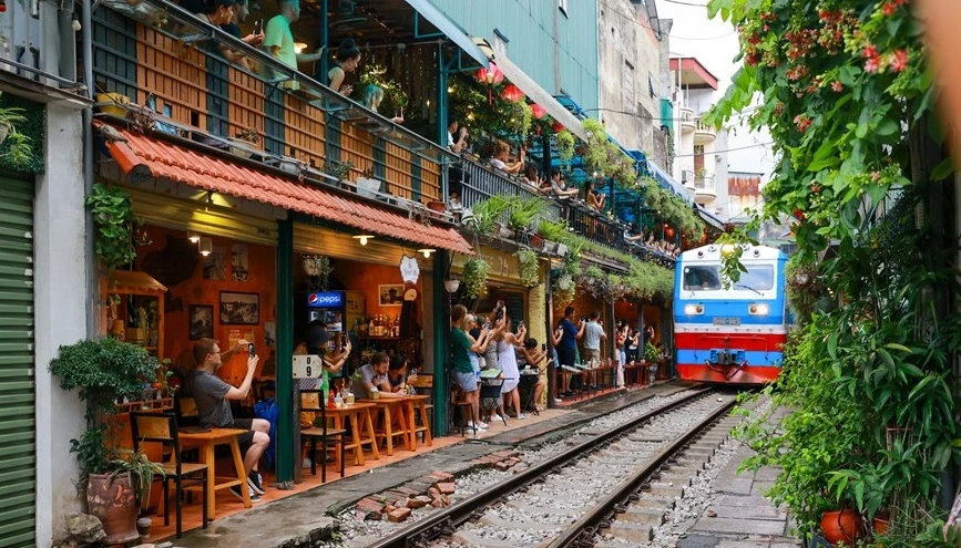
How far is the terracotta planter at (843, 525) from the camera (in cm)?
606.6
